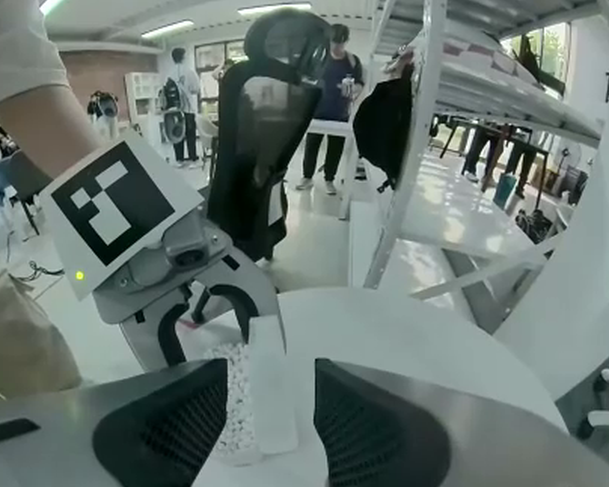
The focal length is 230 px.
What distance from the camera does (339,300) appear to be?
309 millimetres

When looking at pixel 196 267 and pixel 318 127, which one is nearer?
pixel 196 267

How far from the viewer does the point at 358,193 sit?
2304 mm

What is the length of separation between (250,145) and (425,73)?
1.469 ft

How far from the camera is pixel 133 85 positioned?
3161mm

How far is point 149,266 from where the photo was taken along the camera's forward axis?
123 millimetres

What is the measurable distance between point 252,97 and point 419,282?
44.17 inches

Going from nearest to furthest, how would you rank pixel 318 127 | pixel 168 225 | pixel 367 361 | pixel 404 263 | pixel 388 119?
pixel 168 225
pixel 367 361
pixel 388 119
pixel 404 263
pixel 318 127

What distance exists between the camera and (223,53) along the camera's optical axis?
3.817 m

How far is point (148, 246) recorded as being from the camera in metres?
0.116

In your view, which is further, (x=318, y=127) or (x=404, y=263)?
(x=318, y=127)

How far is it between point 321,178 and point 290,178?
0.412 metres

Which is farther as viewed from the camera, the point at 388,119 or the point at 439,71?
the point at 388,119

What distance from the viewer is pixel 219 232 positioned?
152 mm

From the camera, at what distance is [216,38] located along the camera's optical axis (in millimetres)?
3626

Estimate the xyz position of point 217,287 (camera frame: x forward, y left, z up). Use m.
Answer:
(0.154, 0.062, -0.032)

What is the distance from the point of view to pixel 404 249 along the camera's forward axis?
136.9cm

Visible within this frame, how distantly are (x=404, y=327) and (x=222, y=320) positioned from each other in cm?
23.0

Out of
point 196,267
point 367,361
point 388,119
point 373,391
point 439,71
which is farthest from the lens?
point 388,119

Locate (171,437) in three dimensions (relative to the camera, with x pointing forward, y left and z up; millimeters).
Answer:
(53, 42, -66)

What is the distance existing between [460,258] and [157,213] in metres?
1.498

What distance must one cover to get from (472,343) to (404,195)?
0.334m

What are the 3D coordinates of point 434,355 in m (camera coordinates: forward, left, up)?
(0.253, -0.165, -0.135)
